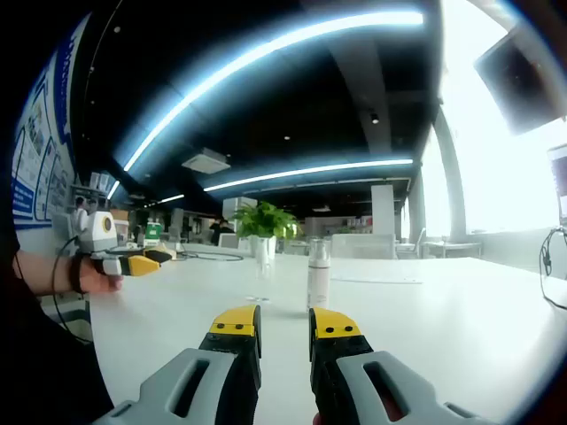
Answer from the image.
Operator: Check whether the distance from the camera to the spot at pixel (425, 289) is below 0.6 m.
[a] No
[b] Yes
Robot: [b] Yes
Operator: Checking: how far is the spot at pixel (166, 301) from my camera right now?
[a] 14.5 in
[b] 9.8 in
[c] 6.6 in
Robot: [b] 9.8 in
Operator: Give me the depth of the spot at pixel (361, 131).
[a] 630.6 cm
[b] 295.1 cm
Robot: [b] 295.1 cm
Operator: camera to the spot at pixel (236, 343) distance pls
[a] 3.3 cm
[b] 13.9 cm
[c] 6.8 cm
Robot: [c] 6.8 cm
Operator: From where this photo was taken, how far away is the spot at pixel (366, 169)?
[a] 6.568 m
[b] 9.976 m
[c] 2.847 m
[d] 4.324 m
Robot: [d] 4.324 m
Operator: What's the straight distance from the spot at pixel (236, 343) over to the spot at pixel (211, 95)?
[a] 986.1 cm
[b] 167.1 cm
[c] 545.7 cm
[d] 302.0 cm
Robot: [d] 302.0 cm
